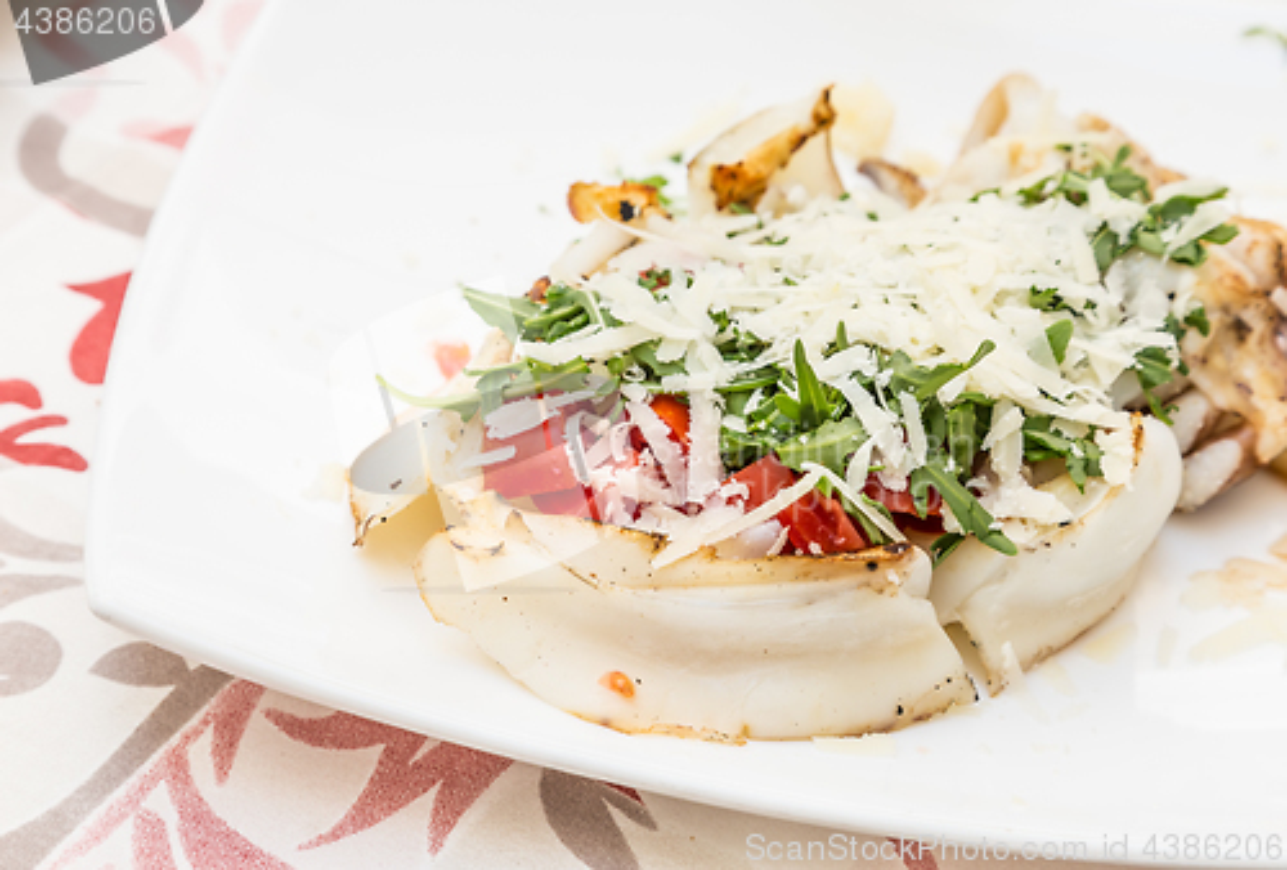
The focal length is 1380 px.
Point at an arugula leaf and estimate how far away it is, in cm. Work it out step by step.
Pixel: (824, 446)
Endpoints: (778, 456), (866, 433)
Size in the image = √((866 - 778)² + (456 - 433)²) = 91 px
Actual size ≈ 1.7 cm
Distance = focal length × actual size / size in the image = 1380 × 1.7 / 91 = 25.8 cm
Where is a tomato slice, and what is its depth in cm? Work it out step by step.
Pixel: (801, 513)
Endpoints: (742, 469), (861, 549)
Size in the image = √((861 - 742)² + (549 - 469)²) = 143 px
Actual size ≈ 2.6 cm
Distance = focal length × actual size / size in the image = 1380 × 2.6 / 143 = 25.1 cm
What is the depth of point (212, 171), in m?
0.292
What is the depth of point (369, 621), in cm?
24.7
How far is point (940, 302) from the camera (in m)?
0.274
